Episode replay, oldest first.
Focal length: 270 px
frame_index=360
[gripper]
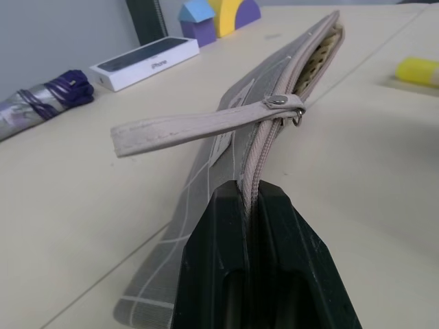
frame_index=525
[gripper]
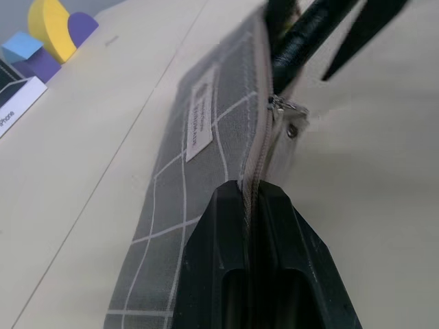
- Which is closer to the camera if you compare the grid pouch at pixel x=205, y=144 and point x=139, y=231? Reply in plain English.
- That's the grid pouch at pixel x=205, y=144.
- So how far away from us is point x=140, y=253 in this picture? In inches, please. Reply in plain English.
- Around 5.9 inches.
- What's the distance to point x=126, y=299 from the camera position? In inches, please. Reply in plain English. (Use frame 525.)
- I'd estimate 5.4 inches.
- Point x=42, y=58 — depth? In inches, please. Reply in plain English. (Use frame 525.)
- That's 18.7 inches.
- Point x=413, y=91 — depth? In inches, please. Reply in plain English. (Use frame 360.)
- Its depth is about 10.6 inches.
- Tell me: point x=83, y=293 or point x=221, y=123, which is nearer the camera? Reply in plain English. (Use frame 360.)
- Point x=221, y=123 is in front.
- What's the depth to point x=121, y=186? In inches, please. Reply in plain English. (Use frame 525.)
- Depth: 8.4 inches.
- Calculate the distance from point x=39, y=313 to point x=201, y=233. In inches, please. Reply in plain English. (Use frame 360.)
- roughly 6.0 inches
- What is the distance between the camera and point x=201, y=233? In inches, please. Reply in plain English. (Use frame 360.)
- Somewhere near 2.6 inches.
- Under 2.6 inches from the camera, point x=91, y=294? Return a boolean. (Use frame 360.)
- false
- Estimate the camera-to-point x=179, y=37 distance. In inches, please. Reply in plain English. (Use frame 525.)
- About 14.4 inches.
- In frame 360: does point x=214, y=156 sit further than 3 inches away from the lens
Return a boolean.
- true
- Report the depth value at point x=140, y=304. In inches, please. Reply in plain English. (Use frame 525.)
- That's 4.8 inches.
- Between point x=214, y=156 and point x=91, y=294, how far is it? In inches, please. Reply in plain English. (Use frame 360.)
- roughly 4.3 inches
